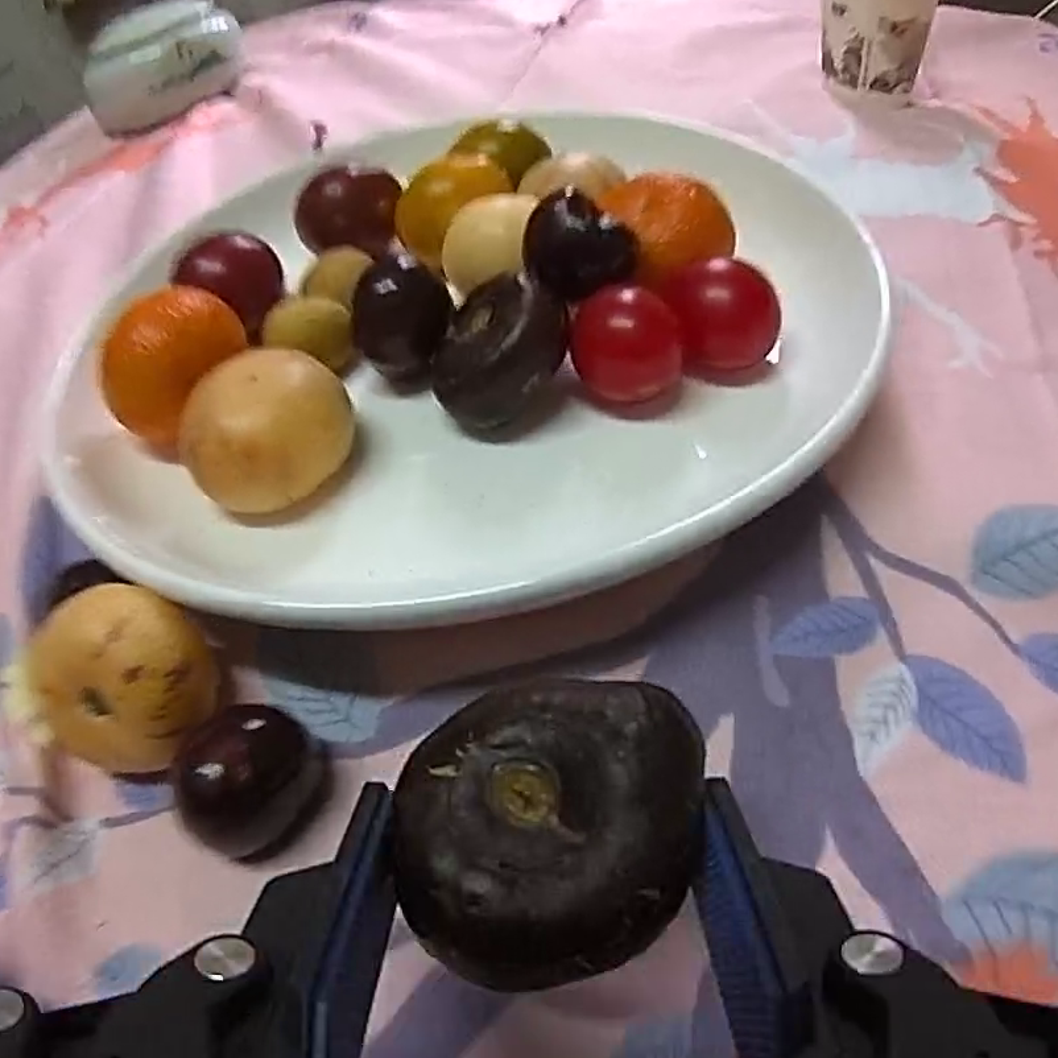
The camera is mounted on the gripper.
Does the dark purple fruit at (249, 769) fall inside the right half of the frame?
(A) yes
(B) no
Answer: B
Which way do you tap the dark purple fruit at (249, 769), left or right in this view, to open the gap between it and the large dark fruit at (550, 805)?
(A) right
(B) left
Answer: B
